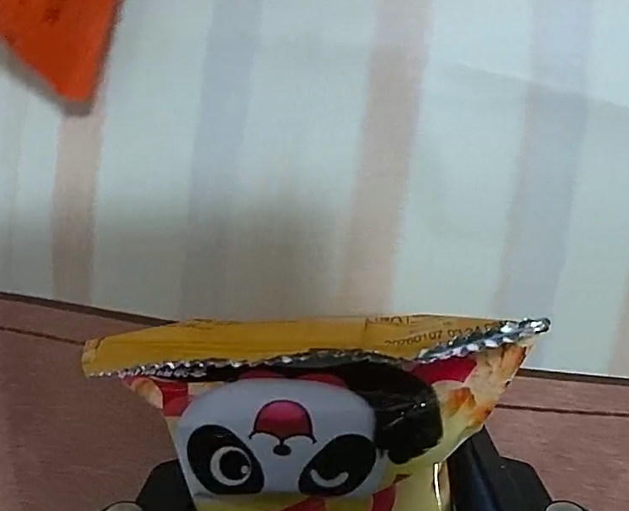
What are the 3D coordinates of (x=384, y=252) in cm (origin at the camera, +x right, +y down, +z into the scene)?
(1.7, -0.1, 12.4)

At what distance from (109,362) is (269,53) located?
3.09 inches

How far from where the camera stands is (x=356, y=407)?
0.075 meters

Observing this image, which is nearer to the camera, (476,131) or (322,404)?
(322,404)

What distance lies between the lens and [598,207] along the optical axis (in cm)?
11.8

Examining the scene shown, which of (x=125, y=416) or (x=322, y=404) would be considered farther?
(x=125, y=416)

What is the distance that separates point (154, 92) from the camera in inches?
4.81

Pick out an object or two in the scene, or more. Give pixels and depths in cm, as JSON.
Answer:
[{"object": "panda bag", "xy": [327, 466], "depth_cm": 7.6}]

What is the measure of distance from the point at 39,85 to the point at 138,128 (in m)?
0.035

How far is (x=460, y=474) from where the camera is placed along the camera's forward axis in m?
0.085

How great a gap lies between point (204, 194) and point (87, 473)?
9.6 centimetres

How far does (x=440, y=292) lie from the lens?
4.89 inches

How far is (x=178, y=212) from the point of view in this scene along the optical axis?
0.126 metres

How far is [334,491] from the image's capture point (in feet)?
0.249

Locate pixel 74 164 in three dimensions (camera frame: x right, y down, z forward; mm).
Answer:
(-64, -25, 127)

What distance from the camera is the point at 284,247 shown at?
0.126 m

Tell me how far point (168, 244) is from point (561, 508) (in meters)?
0.105

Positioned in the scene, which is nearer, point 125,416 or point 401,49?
point 401,49
